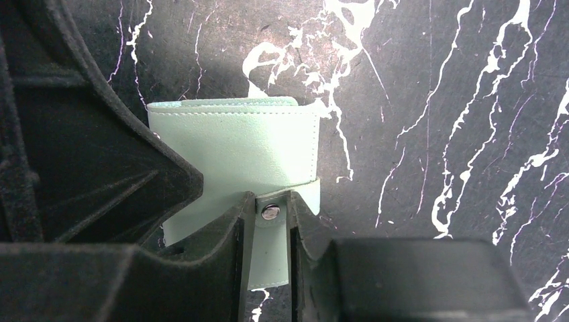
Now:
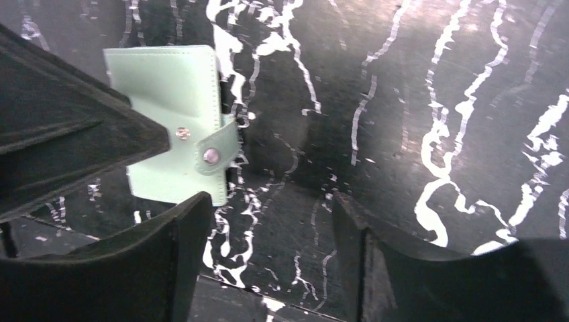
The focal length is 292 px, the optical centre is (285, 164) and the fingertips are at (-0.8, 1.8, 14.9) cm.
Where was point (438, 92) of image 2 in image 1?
[449, 163]
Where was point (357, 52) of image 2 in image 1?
[393, 125]
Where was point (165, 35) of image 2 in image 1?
[179, 86]
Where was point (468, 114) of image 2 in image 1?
[466, 180]
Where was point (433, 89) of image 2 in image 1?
[446, 160]
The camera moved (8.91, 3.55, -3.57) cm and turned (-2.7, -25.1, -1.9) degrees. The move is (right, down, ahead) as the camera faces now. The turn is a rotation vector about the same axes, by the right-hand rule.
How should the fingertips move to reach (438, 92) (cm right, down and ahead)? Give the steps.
Same point in image 1: (449, 163)
Lens distortion: small
Without the rotation = (449, 163) rotated by (2.7, 25.1, 1.9) degrees = (694, 156)
Shift in x = 694 - 438 = 256 px
Pixels from centre = 694 - 285 = 409 px
Depth = (focal length * move right - pixels from centre * move ahead) / shift = (292 * 8.91 - 409 * (-3.57)) / 256 = (2601.72 - (-1460.13)) / 256 = 4061.85 / 256 = 15.9 cm
Right of the camera = (x - centre x) * depth / focal length = (438 - 285) * 15.9 / 292 = 8.3 cm
Down from the camera = (y - centre y) * depth / focal length = (92 - 164) * 15.9 / 292 = -3.9 cm
From the fingertips = (right, down, depth) - fingertips = (8.3, -3.9, 15.9) - (-0.8, 1.8, 14.9) = (9.1, -5.7, 1.0) cm
Between the fingers? no
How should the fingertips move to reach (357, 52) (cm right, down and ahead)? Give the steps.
Same point in image 1: (393, 125)
Lens distortion: small
Without the rotation = (393, 125) rotated by (2.7, 25.1, 1.9) degrees = (585, 102)
Shift in x = 585 - 357 = 228 px
Pixels from centre = 585 - 285 = 300 px
Depth = (focal length * move right - pixels from centre * move ahead) / shift = (292 * 8.91 - 300 * (-3.57)) / 228 = (2601.72 - (-1071)) / 228 = 3672.72 / 228 = 16.1 cm
Right of the camera = (x - centre x) * depth / focal length = (357 - 285) * 16.1 / 292 = 4.0 cm
Down from the camera = (y - centre y) * depth / focal length = (52 - 164) * 16.1 / 292 = -6.2 cm
From the fingertips = (right, down, depth) - fingertips = (4.0, -6.2, 16.1) - (-0.8, 1.8, 14.9) = (4.8, -8.0, 1.2) cm
Between the fingers? no
